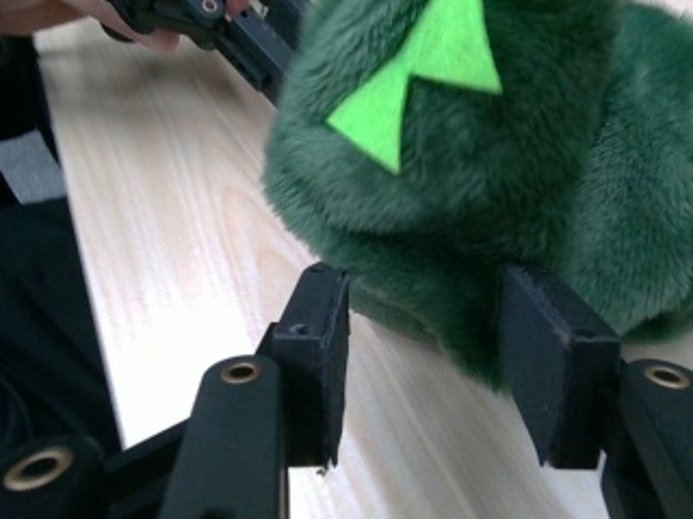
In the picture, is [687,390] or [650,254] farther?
[650,254]

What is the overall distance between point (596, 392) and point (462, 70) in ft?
0.217

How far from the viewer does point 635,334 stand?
140 millimetres

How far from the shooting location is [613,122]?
11.3 centimetres

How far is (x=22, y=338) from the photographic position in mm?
295

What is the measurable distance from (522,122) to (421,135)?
0.022 meters

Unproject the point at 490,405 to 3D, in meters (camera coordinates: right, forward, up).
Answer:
(0.045, 0.144, -0.046)

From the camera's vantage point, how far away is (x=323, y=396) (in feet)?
0.239

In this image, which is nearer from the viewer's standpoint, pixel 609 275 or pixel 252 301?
pixel 609 275

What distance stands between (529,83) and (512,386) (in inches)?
2.46

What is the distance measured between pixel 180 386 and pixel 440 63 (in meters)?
0.138

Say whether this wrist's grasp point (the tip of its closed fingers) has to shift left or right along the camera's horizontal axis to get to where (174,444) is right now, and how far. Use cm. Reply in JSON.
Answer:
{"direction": "left", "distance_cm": 4.0}

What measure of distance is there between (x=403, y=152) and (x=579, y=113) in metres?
0.040

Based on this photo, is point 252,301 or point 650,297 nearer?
point 650,297

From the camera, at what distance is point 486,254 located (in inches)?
3.74

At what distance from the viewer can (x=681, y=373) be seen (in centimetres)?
6.5

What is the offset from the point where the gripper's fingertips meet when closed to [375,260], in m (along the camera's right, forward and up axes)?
(-0.009, 0.002, 0.006)

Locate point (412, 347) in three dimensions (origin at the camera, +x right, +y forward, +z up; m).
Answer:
(0.023, 0.160, -0.030)

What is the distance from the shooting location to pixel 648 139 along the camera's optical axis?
0.113 m

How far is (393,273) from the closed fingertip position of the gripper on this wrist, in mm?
7

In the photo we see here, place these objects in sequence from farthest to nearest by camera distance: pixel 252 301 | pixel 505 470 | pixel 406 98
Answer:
1. pixel 252 301
2. pixel 505 470
3. pixel 406 98

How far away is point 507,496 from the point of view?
130mm

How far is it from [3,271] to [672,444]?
0.371 m

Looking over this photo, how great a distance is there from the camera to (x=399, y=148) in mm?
102

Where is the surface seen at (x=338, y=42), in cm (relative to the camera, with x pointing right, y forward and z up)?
(-0.1, 10.2, 4.7)

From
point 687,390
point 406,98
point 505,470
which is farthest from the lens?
point 505,470

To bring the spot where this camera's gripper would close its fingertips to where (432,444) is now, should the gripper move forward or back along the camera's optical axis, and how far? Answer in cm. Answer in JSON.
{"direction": "forward", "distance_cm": 3.0}
